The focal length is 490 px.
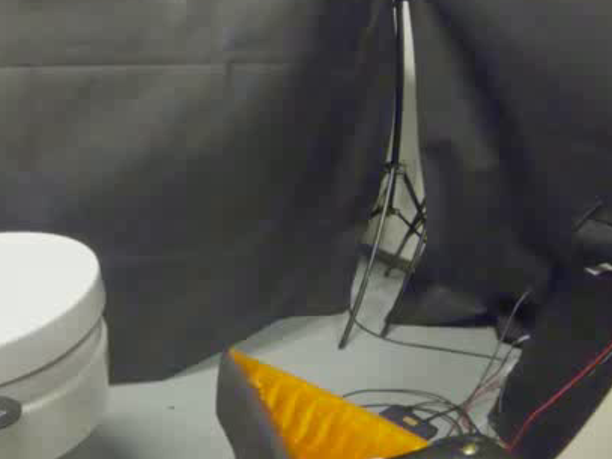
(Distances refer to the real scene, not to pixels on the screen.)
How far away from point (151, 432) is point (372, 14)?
1.018m

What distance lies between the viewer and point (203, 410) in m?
0.866

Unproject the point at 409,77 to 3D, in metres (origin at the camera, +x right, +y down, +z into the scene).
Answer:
(0.282, -0.406, 1.162)

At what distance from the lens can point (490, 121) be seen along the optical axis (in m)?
1.058

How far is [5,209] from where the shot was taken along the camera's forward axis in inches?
28.43

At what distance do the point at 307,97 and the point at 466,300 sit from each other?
737 mm

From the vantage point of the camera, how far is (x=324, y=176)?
103.9 centimetres

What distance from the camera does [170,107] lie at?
31.14 inches

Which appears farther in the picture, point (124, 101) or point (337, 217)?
point (337, 217)

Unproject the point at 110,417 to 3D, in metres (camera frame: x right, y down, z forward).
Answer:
(-0.324, 0.409, 0.803)

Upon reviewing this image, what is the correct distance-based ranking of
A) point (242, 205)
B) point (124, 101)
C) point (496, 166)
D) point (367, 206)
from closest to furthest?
point (124, 101) → point (242, 205) → point (496, 166) → point (367, 206)

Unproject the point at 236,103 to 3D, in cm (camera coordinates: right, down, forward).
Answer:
(-11.6, -25.6, 84.9)

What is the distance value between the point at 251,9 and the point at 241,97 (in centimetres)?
18.6

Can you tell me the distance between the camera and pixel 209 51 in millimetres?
796

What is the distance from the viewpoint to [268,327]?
1.223 meters

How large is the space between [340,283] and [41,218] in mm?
767

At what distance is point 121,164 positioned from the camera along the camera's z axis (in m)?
0.784

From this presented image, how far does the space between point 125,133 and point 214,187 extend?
204mm

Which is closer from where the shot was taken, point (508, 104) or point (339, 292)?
point (508, 104)

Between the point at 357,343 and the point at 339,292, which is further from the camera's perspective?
the point at 339,292

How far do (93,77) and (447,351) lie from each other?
0.999m

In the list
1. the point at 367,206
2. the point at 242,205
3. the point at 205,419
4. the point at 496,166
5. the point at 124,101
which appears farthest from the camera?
the point at 367,206

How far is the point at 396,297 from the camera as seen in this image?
1339mm
